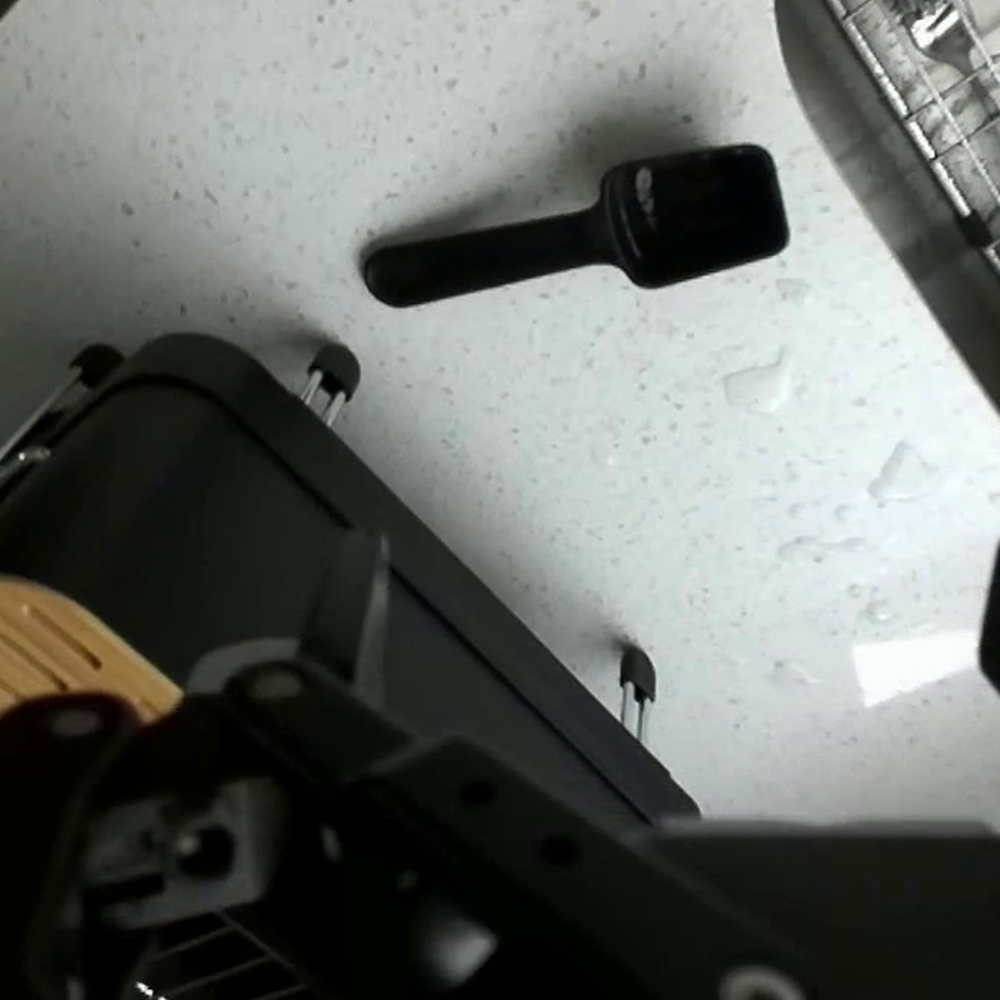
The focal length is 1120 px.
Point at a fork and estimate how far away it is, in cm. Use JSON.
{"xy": [933, 26], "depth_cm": 55.2}
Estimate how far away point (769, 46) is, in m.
0.351
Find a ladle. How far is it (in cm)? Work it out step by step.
Pixel: (580, 227)
Edges: (378, 300), (779, 187)
Size in pixels = √((779 - 378)² + (300 - 187)²) = 417 px
True size ≈ 14.6 cm
Distance from the camera = focal length × true size / size in pixels = 1120 × 14.6 / 417 = 39.2 cm
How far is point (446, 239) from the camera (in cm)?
39.4
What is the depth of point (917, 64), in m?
0.560
